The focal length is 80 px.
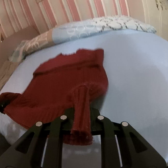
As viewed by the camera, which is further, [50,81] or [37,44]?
[37,44]

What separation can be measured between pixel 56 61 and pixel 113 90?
15.33 inches

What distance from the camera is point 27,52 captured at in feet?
2.993

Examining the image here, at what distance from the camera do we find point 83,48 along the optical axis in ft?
1.766

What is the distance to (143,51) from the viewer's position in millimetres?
366

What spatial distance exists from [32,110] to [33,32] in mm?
2019

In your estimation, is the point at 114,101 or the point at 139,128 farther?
the point at 114,101

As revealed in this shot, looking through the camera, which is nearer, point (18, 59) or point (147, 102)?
point (147, 102)

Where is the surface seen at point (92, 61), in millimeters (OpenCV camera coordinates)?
(40, -107, 371)

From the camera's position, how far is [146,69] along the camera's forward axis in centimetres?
27.5

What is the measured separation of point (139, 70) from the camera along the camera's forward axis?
0.929ft

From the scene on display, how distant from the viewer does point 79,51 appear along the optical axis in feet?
1.605

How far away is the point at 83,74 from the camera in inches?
12.81

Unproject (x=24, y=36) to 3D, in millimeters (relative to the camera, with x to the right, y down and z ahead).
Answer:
(-1246, -993, 1107)

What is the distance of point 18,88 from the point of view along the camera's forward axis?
0.427 m

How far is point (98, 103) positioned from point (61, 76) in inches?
8.17

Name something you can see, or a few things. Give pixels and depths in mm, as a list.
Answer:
- sweater [67, 80]: 329 mm
- blue sheet [145, 77]: 254 mm

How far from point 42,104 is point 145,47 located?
2.193ft
